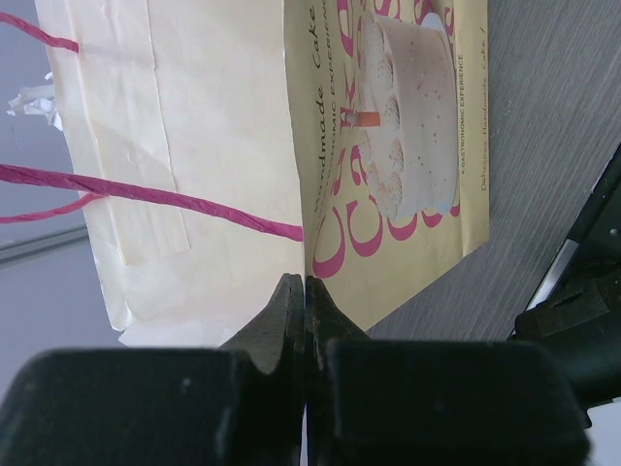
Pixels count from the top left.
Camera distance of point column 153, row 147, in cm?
Point column 153, row 147 sits about 22.9 centimetres away.
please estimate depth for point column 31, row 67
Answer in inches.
That's 22.6 inches.
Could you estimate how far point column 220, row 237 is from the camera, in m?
Roughly 0.230 metres from the viewpoint.
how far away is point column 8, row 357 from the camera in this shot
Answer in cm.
About 48.9 centimetres.
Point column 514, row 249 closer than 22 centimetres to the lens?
no
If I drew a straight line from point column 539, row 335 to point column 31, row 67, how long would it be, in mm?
approx 731 millimetres
